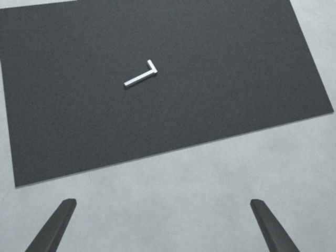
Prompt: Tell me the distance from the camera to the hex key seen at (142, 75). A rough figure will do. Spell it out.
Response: Three hundred fifty-six millimetres.

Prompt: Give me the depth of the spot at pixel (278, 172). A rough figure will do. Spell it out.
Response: Three hundred fifty-nine millimetres.

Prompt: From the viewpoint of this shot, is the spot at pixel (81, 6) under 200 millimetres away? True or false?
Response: False.

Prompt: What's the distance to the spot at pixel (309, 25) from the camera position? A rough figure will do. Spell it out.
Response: Four hundred thirty-two millimetres.

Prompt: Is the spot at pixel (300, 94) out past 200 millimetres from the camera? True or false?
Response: True.

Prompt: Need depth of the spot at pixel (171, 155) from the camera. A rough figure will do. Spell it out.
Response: Three hundred forty-four millimetres.

